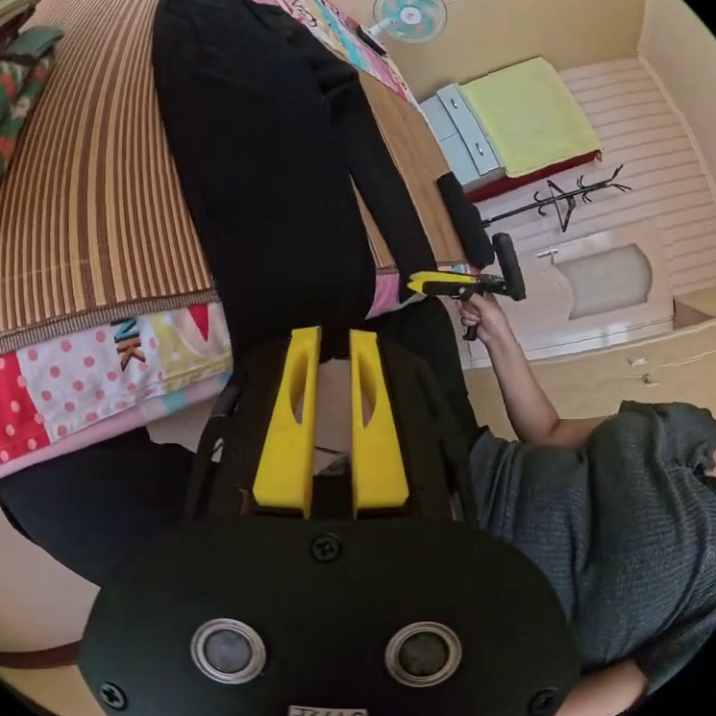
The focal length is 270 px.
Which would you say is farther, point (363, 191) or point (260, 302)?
point (363, 191)

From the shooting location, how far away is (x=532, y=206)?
68.48 inches

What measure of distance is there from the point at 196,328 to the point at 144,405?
0.301 ft

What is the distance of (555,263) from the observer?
190.1 cm

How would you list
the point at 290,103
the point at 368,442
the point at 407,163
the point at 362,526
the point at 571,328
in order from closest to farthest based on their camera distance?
1. the point at 362,526
2. the point at 368,442
3. the point at 290,103
4. the point at 407,163
5. the point at 571,328

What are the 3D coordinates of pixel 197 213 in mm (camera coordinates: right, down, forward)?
(-156, -140, 211)

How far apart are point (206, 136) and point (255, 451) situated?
0.34 metres

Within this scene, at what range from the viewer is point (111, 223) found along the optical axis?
0.15 m

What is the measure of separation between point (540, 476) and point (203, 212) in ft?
1.58

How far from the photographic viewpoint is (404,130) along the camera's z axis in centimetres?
73.6

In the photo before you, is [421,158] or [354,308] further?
[421,158]

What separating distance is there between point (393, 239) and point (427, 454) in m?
0.49

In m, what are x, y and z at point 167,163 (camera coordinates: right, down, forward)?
(-0.193, -0.197, 0.187)

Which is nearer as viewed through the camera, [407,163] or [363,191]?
[363,191]

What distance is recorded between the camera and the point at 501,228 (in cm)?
201.4

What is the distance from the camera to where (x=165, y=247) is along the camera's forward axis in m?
0.19

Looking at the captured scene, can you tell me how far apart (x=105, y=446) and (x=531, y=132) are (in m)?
2.63

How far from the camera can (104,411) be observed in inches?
6.45

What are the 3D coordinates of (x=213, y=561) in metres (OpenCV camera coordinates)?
(-0.029, 0.043, 0.042)

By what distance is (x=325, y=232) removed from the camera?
329 mm

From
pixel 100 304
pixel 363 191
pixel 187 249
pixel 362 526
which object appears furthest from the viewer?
pixel 363 191

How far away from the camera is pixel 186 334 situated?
0.697 feet

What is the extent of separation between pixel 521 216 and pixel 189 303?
8.455 ft
